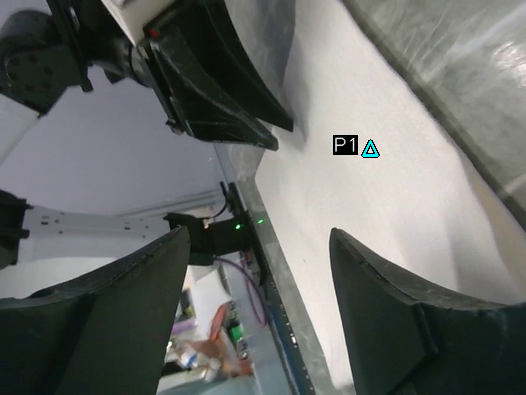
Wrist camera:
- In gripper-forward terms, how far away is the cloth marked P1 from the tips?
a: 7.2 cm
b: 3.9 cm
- a: 7.2 cm
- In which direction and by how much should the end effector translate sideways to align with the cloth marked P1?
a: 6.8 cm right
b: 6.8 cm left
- a: 6.8 cm right
